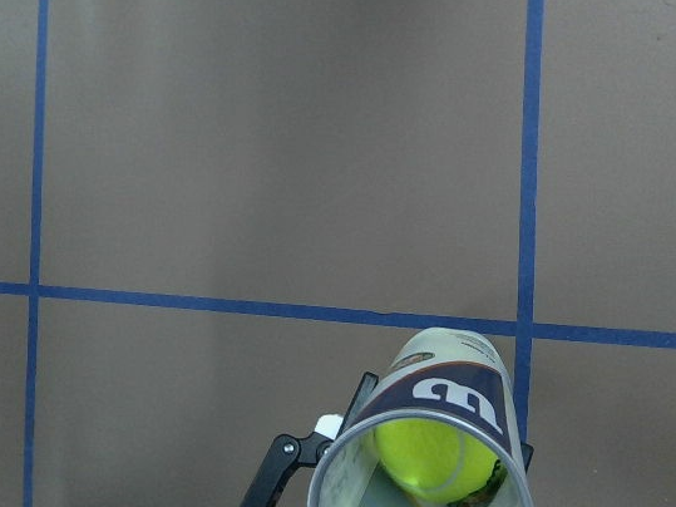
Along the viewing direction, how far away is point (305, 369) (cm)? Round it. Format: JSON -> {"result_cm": 42}
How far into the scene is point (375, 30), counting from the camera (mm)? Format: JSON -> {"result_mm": 410}
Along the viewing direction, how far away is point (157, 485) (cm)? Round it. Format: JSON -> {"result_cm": 46}
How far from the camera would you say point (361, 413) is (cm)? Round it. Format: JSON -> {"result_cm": 21}
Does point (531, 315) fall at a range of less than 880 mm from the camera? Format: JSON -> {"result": true}
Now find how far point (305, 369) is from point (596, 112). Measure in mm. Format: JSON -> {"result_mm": 263}
